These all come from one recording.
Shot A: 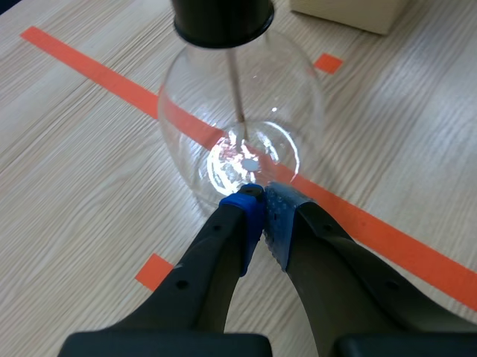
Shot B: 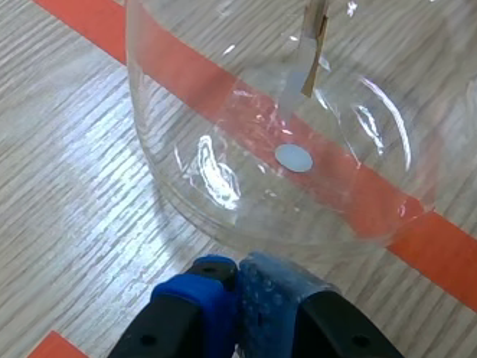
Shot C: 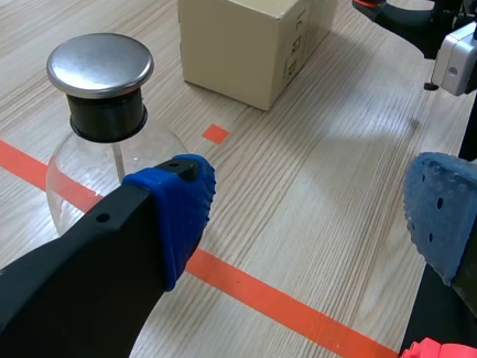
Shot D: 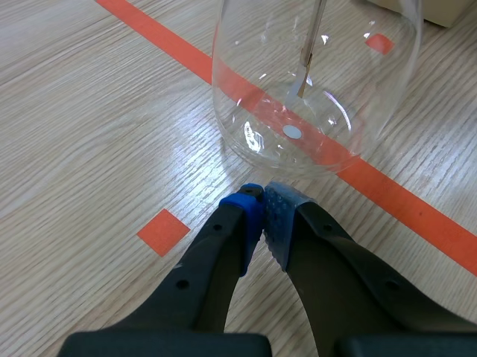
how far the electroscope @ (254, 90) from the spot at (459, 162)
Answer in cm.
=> 13.4 cm
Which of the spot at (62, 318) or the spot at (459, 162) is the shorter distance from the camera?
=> The spot at (62, 318)
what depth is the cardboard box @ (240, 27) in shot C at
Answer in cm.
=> 36.5 cm
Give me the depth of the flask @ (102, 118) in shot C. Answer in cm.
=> 22.2 cm
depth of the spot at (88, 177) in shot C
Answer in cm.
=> 24.7 cm
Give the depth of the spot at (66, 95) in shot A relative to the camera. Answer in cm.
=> 27.6 cm
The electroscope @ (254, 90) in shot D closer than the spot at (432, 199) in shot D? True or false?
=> False
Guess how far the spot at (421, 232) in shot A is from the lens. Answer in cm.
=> 17.7 cm
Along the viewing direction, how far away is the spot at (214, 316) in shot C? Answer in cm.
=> 29.4 cm
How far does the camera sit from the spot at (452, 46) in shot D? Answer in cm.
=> 22.4 cm
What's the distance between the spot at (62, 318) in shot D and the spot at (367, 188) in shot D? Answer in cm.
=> 16.6 cm
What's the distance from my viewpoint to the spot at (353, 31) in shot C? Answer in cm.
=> 51.1 cm
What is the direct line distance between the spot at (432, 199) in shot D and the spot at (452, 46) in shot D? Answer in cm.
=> 14.4 cm
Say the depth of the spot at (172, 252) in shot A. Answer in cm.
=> 19.4 cm
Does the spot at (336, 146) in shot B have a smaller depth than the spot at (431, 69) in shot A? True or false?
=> True
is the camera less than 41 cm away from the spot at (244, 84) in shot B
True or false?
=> True
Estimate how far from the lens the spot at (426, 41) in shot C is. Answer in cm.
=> 36.3 cm
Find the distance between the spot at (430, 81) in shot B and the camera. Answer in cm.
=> 20.3 cm
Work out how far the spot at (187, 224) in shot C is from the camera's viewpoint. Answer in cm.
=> 11.8 cm
